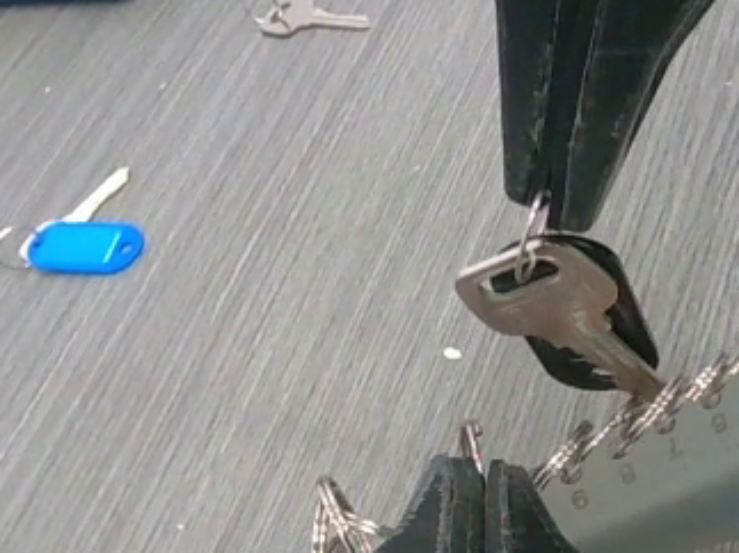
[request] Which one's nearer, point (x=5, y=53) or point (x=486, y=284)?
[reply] point (x=486, y=284)
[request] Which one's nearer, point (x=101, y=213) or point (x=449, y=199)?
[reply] point (x=449, y=199)
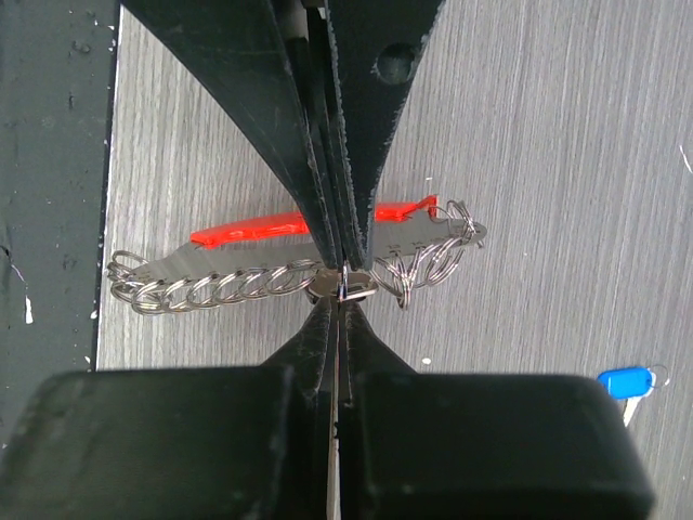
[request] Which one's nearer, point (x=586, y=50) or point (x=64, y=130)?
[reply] point (x=64, y=130)
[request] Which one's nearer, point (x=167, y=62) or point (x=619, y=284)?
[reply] point (x=167, y=62)
